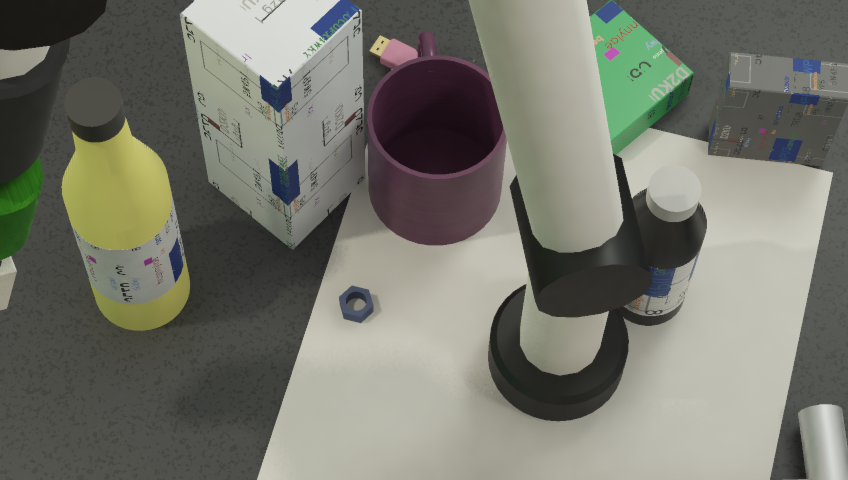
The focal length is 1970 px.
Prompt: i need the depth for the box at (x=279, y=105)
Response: Approximately 109 cm.

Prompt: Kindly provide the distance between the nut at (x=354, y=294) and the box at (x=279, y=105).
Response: Approximately 18 cm.

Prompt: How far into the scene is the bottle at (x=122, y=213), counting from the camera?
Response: Approximately 109 cm.

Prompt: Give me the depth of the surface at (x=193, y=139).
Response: Approximately 129 cm.

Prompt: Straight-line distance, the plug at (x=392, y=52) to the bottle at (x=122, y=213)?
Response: Approximately 28 cm.

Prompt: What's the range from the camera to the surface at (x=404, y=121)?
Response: Approximately 127 cm.

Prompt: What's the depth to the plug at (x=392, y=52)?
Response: Approximately 131 cm.

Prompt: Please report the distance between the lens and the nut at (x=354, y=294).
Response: Approximately 123 cm.

